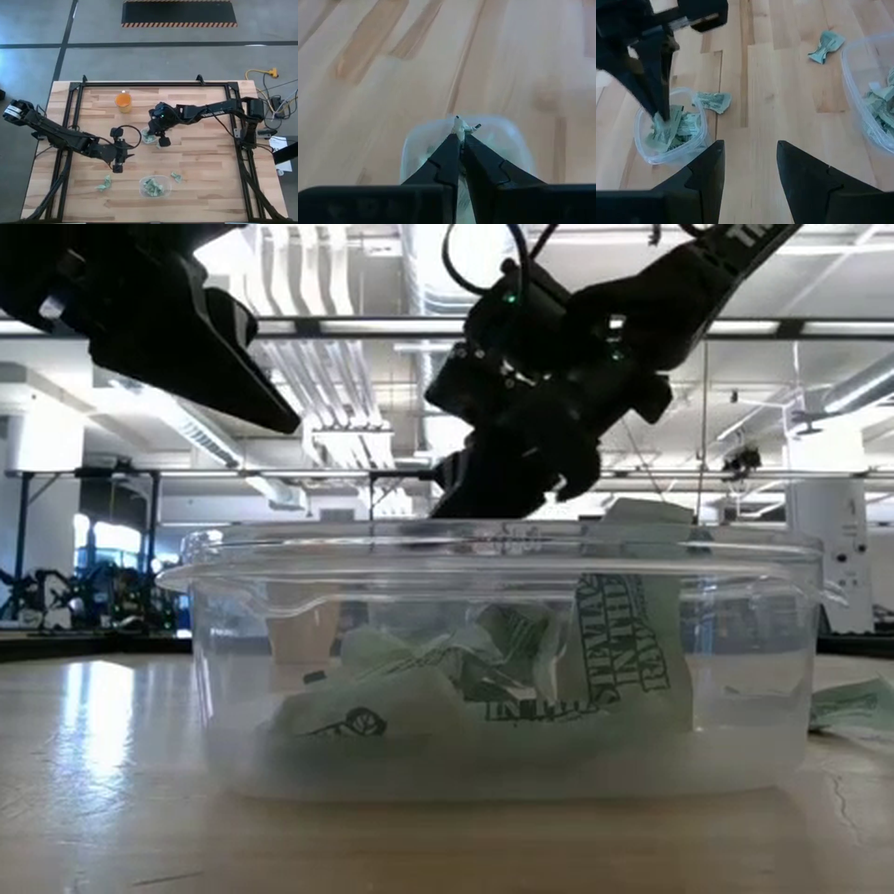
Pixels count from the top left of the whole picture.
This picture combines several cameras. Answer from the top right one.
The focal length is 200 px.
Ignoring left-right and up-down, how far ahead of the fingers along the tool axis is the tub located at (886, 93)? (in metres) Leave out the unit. 0.113
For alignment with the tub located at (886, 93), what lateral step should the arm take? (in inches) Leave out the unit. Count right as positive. 6.1
